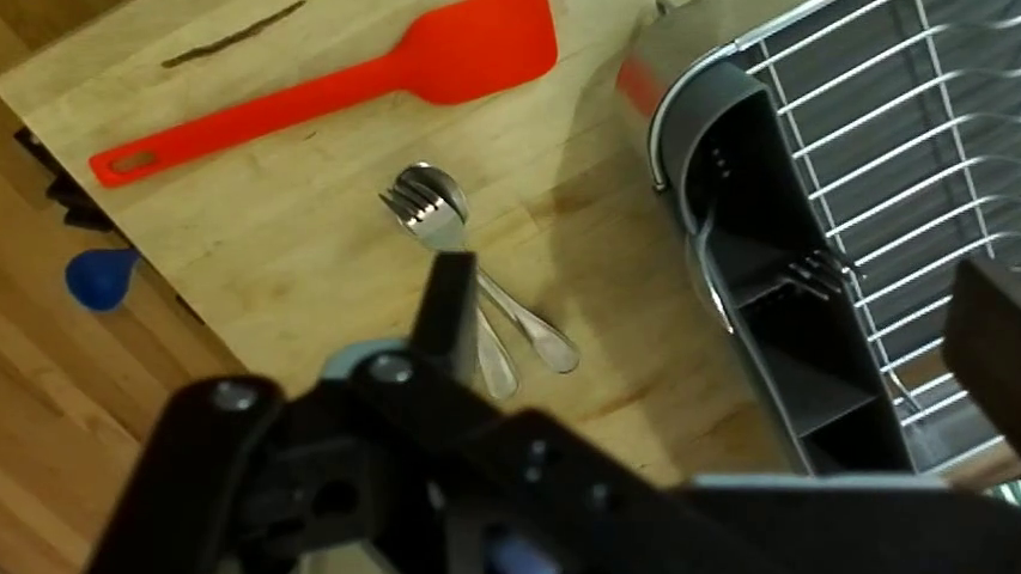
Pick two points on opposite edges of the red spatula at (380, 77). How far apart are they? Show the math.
Physical span ~ 26.1 cm
Edges: (93, 171), (553, 22)
Span in pixels = sqrt((553 - 93)**2 + (171 - 22)**2) = 484 px
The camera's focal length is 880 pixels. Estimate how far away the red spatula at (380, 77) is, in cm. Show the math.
Distance from the camera = focal length * physical span / span in pixels = 880 * 26.1 / 484 = 47.5 cm
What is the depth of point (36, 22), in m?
1.290
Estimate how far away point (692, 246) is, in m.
0.382
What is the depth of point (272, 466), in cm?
10.2
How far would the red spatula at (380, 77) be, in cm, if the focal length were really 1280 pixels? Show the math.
Distance from the camera = focal length * physical span / span in pixels = 1280 * 26.1 / 484 = 69.0 cm
